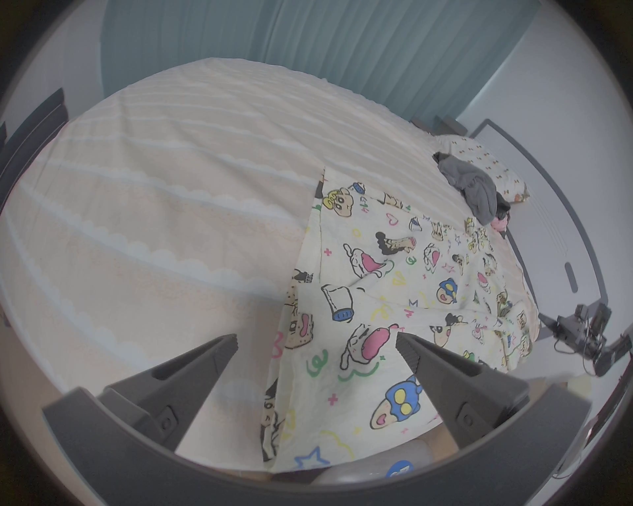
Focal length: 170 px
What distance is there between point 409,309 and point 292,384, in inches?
5.0 inches
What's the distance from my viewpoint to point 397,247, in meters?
0.203 meters
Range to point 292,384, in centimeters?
9.1 centimeters
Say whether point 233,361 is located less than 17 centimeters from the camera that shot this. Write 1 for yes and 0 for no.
1
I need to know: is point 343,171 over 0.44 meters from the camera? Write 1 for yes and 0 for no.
0
